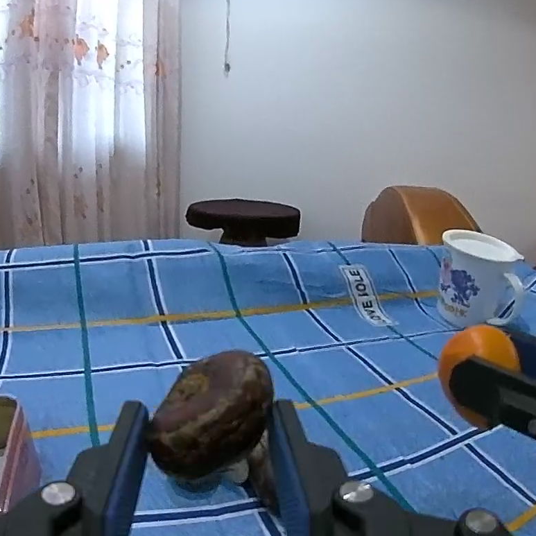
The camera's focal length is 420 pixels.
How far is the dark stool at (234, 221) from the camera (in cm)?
214.5
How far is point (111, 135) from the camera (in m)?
1.866
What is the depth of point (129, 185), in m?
2.063
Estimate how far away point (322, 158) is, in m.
2.361
